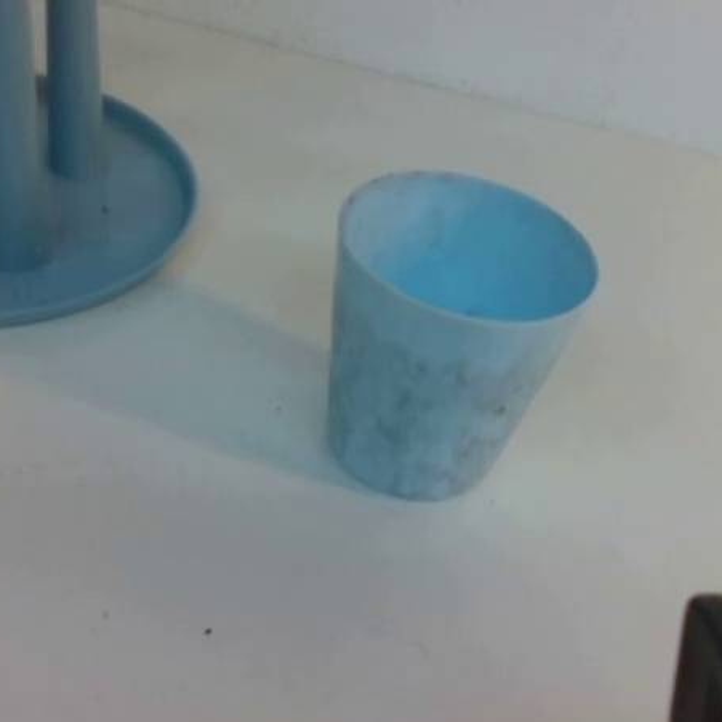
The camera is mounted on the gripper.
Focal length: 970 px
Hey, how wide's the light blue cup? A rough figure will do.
around 0.07 m
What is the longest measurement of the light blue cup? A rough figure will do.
around 0.10 m
